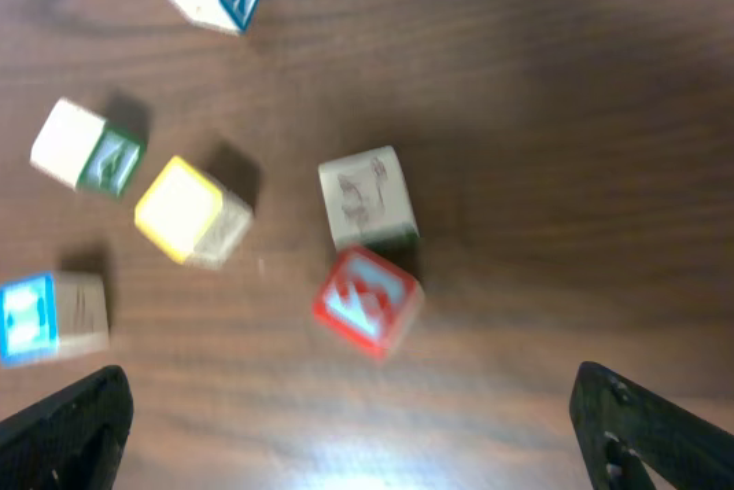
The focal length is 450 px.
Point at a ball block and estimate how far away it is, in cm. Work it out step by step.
Location: (369, 298)
Edges: (347, 337), (390, 264)
Span in the image = √((390 - 347)² + (337 - 264)²) = 85 px
Real span ≈ 3.0 cm
Distance = focal length × real span / span in the image = 450 × 3.0 / 85 = 15.9 cm
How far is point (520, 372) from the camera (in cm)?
17.1
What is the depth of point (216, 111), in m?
0.22
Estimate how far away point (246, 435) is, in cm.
19.0
